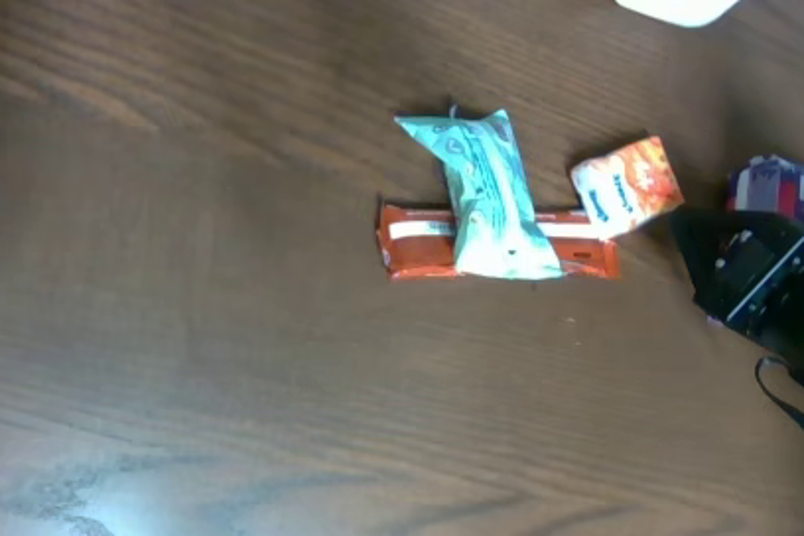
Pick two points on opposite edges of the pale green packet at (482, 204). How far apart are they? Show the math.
Physical span ≈ 10.3 cm
Opposite edges: (452, 119), (509, 278)
Span in pixels = √((509 − 452)² + (278 − 119)²) = 169 px
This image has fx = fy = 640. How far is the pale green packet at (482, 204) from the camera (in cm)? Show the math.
Depth = focal length × physical span ÷ span in pixels = 640 × 10.3 ÷ 169 = 39.0 cm
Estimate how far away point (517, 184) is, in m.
0.402
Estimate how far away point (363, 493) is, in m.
0.414
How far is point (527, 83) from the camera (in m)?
0.447
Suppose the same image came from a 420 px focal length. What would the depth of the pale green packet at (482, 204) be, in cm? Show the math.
Depth = focal length × physical span ÷ span in pixels = 420 × 10.3 ÷ 169 = 25.6 cm
